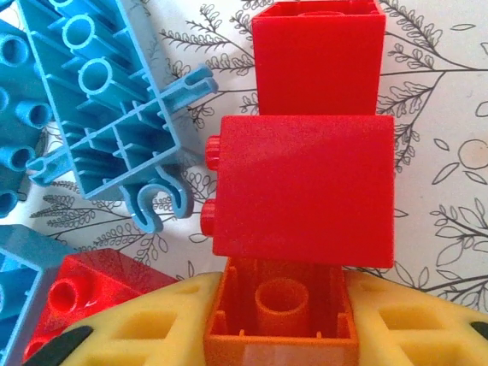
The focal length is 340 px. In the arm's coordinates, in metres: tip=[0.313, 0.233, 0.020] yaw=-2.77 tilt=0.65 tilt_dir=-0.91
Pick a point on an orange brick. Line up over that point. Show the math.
Orange brick: at (280, 319)
Spot straight below the gripper: (280, 287)
Gap right in the picture ≈ 0.003 m
Gap up in the picture ≈ -0.004 m
Picture right, in the arm's axes = (cos(yaw), sin(yaw)) = (cos(-2.77), sin(-2.77)) = (-0.932, -0.363)
Picture up, in the arm's axes = (-sin(yaw), cos(yaw)) = (0.363, -0.932)
Move = gap right × picture right + gap up × picture up = 0.003 × (-0.932, -0.363) + (-0.004) × (0.363, -0.932) = (-0.004, 0.003) m
New position = tip + move = (0.313, 0.233) + (-0.004, 0.003) = (0.309, 0.236) m
Distance to move = √((-0.004)² + 0.003²) = 0.005 m
Lined up before the move (within 0.02 m)? 0.005 < 0.02, so yes
